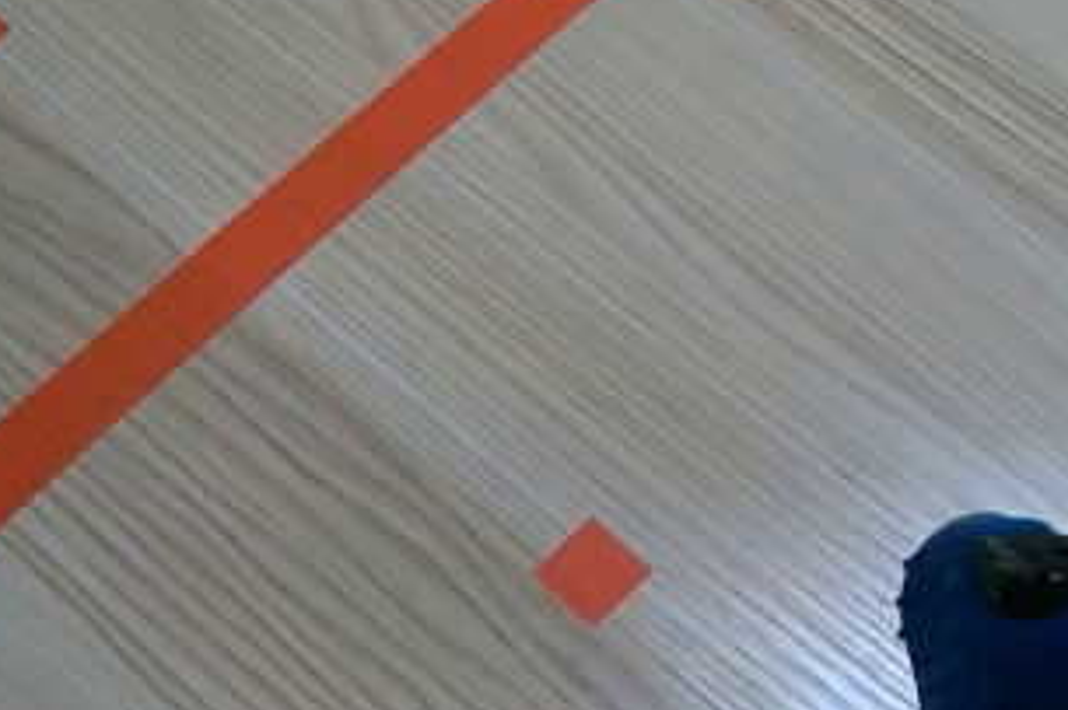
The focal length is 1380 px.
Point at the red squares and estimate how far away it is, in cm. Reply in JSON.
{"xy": [590, 575], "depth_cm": 31.5}
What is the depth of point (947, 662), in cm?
10.9
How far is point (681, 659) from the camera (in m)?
0.310
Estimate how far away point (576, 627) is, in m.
0.311
